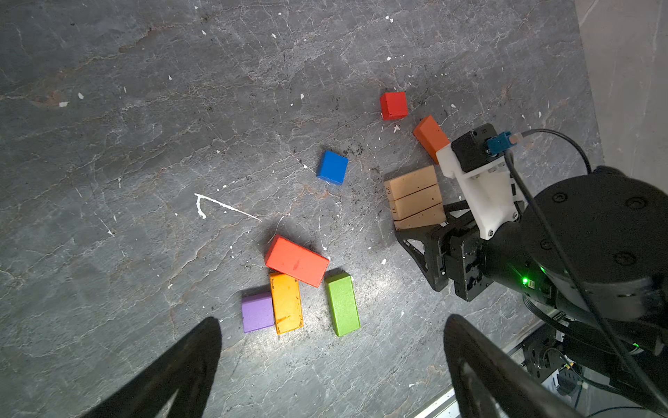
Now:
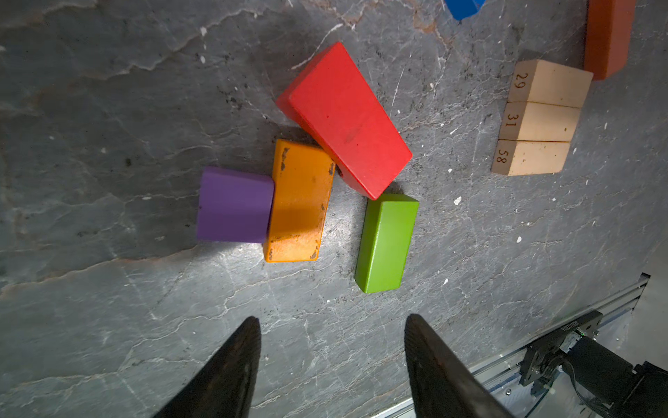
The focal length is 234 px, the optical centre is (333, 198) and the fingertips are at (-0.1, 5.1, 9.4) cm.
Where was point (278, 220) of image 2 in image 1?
[278, 311]
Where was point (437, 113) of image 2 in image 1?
[347, 225]
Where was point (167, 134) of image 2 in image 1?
[225, 291]
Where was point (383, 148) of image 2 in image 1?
[313, 264]
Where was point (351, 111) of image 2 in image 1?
[292, 257]
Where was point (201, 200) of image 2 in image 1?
[243, 314]
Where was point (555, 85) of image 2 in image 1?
[408, 184]
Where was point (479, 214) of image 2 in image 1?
[404, 263]
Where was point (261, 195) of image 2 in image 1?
[267, 303]
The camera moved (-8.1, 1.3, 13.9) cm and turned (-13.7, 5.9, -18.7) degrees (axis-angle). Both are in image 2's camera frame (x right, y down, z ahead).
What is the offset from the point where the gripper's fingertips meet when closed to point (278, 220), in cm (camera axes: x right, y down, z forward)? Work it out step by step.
Same point in image 1: (278, 311)
Lens distortion: small
Without the rotation = (278, 311) rotated by (13.7, -5.9, 18.7) degrees = (233, 226)
Shift in x = 233 - 278 = -45 px
Pixels from centre = 233 - 333 = -100 px
Depth = (focal length · move right - pixels from centre · move ahead) / shift = (234 · (-8.1) - (-100) · 13.9) / (-45) = (-1895.4 - (-1390)) / (-45) = -505.4 / (-45) = 11.2 cm
Right of the camera = (x - centre x) · depth / focal length = (278 - 333) · 11.2 / 234 = -2.6 cm
Down from the camera = (y - centre y) · depth / focal length = (220 - 198) · 11.2 / 234 = 1.1 cm
From the fingertips = (right, down, depth) - fingertips = (-2.6, 1.1, 11.2) - (-0.1, 5.1, 9.4) = (-2.5, -4.0, 1.8) cm
Between the fingers? no
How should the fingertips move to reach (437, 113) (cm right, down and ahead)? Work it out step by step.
Same point in image 1: (347, 225)
Lens distortion: small
Without the rotation = (347, 225) rotated by (13.7, -5.9, 18.7) degrees = (323, 169)
Shift in x = 323 - 437 = -114 px
Pixels from centre = 323 - 333 = -10 px
Depth = (focal length · move right - pixels from centre · move ahead) / shift = (234 · (-8.1) - (-10) · 13.9) / (-114) = (-1895.4 - (-139)) / (-114) = -1756.4 / (-114) = 15.4 cm
Right of the camera ≈ 6.9 cm
Down from the camera ≈ -5.2 cm
From the fingertips = (right, down, depth) - fingertips = (6.9, -5.2, 15.4) - (-0.1, 5.1, 9.4) = (7.0, -10.3, 6.0) cm
Between the fingers? no
